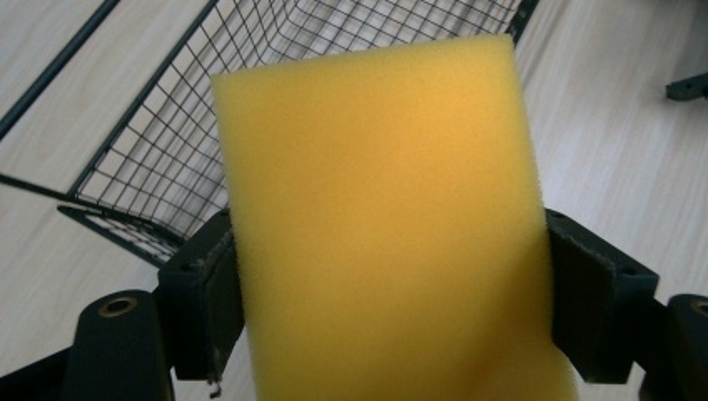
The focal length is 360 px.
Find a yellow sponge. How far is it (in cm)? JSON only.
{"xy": [386, 211], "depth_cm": 7.4}
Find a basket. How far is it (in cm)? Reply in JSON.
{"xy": [269, 39], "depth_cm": 26.4}
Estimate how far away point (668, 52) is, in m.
0.276
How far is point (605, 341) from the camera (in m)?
0.068
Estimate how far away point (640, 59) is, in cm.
27.4
